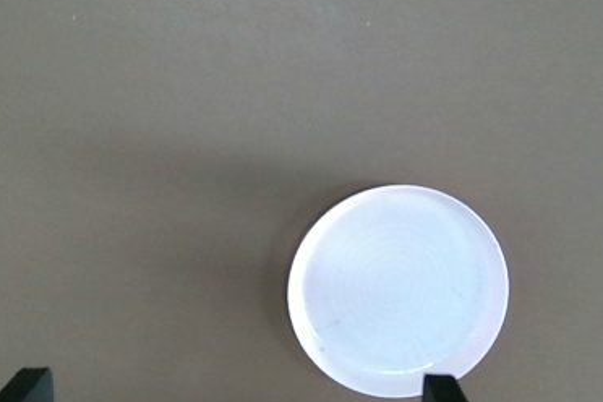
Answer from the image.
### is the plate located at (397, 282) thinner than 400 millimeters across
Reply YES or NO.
YES

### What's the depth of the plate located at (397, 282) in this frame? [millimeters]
roughly 534 millimeters

